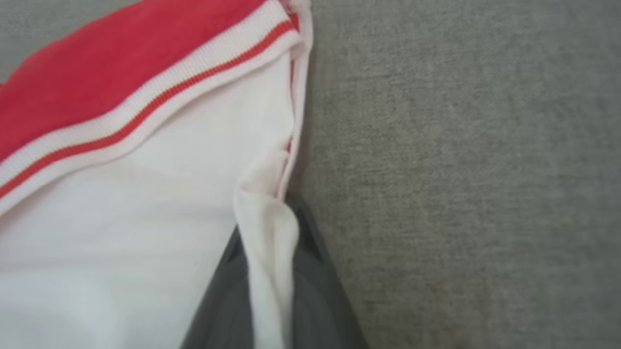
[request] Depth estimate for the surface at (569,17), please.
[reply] The surface at (569,17) sits about 11.3 cm away.
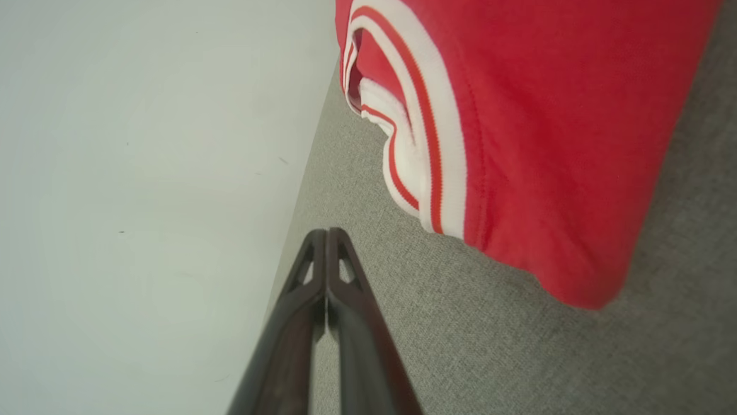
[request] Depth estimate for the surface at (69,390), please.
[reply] The surface at (69,390) sits about 60.1 cm away.
